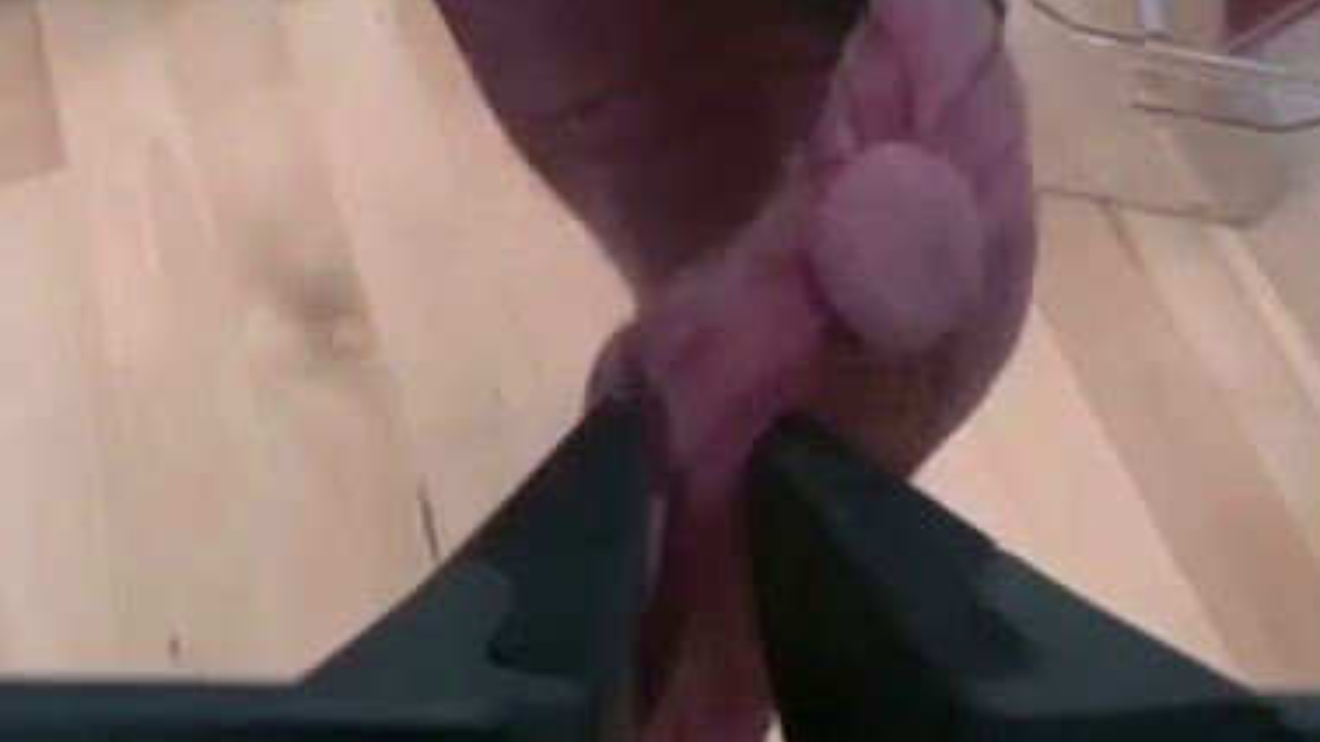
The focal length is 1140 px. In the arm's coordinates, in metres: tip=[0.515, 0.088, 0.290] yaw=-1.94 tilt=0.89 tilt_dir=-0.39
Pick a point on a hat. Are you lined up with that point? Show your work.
Hat: at (691, 474)
Spot straight below the gripper: (694, 480)
Offset right in the picture: about -0.002 m
Offset up in the picture: about -0.002 m
Picture right, in the arm's axes = (cos(yaw), sin(yaw)) = (cos(-1.94), sin(-1.94)) = (-0.361, -0.933)
Picture up, in the arm's axes = (-sin(yaw), cos(yaw)) = (0.933, -0.361)
Move = offset right * picture right + offset up * picture up = -0.002 * (-0.361, -0.933) + (-0.002) * (0.933, -0.361) = (-0.001, 0.003) m
Target = tip + move = (0.515, 0.088) + (-0.001, 0.003) = (0.514, 0.091) m
Distance to move = sqrt((-0.001)^2 + 0.003^2) = 0.003 m
Lined up (within 0.02 m)? 0.003 < 0.02, so yes
